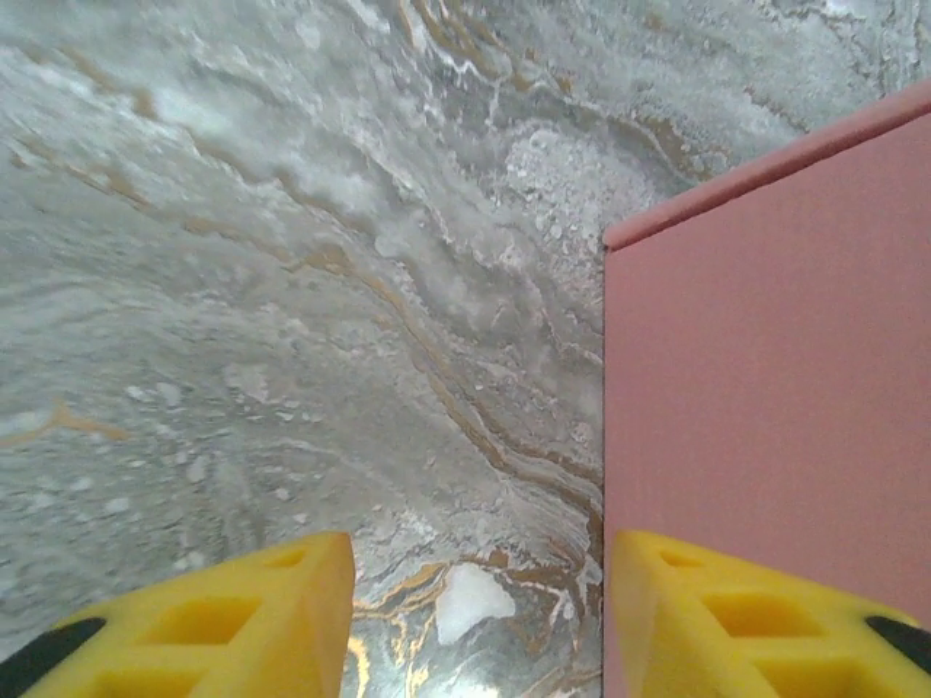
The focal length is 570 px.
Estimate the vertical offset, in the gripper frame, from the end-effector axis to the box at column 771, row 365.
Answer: 2.0 cm up.
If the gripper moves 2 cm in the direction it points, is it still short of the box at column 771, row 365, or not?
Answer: Yep.
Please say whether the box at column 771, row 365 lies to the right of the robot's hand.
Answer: Yep.
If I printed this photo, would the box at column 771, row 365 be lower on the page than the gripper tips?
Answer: Nope.
